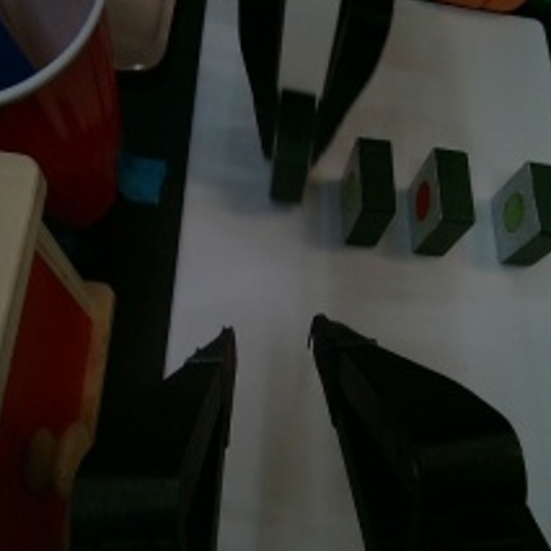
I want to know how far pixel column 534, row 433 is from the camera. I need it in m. 0.218 m
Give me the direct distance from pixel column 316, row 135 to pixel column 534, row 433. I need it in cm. 16.9 cm
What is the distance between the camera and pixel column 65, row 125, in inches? 6.2 in
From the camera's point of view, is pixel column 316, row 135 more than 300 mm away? No
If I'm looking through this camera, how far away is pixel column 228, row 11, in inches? 10.8 in
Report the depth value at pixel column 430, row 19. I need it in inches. 11.5 in
